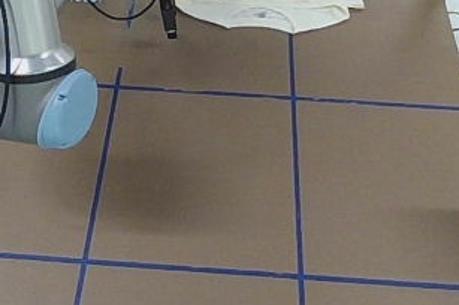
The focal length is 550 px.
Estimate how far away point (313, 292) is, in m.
0.991
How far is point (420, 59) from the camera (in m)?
1.305
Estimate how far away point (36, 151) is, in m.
1.155
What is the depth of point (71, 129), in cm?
77.3
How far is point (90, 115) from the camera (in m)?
0.820
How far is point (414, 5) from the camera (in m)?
1.407
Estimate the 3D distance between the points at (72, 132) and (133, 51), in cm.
55.8
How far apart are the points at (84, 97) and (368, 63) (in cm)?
77.2
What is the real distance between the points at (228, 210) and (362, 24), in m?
0.609
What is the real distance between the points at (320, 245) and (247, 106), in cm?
34.0
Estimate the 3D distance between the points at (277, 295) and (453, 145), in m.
0.508
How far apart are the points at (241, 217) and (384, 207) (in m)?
0.286
